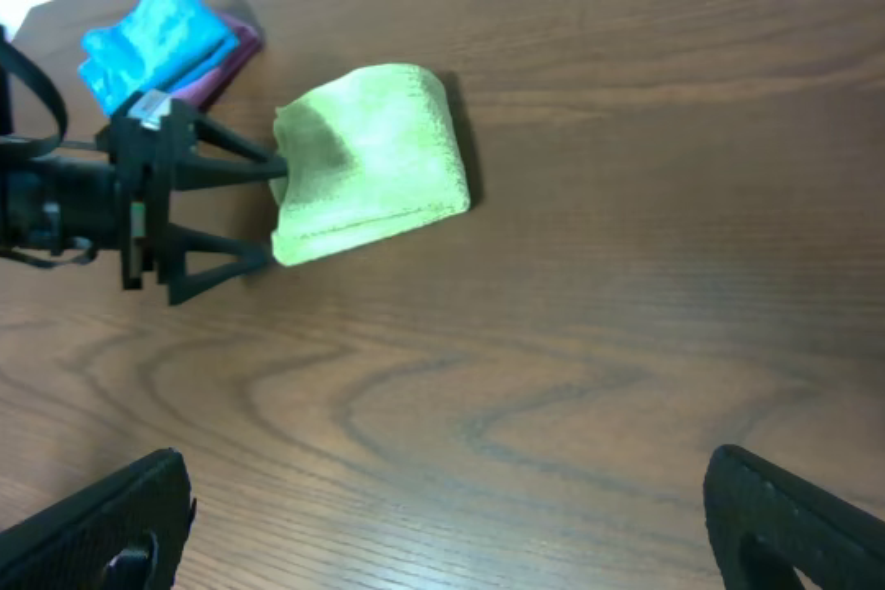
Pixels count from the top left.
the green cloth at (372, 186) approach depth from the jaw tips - 12.0 inches
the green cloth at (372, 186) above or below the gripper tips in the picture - Above
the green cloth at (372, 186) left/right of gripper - Left
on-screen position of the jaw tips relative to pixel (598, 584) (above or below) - Above
